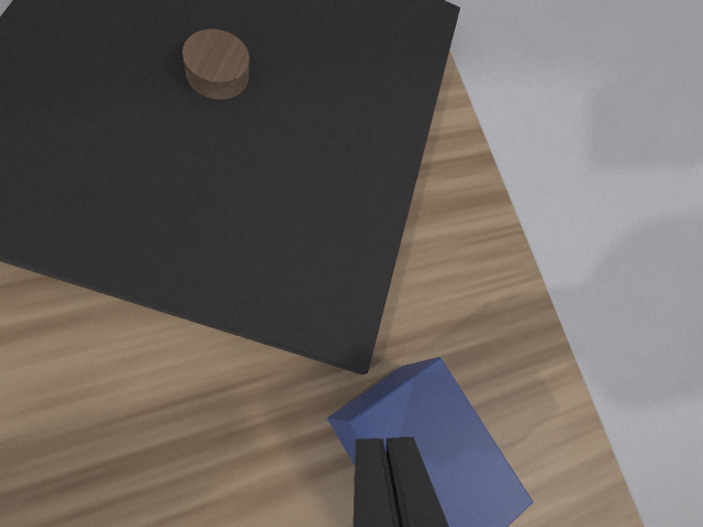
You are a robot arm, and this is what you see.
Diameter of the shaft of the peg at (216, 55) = 2.5 cm
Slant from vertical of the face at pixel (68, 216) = 90 deg
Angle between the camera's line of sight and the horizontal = 68 deg
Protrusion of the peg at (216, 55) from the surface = 1.0 cm
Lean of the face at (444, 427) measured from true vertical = 90 deg
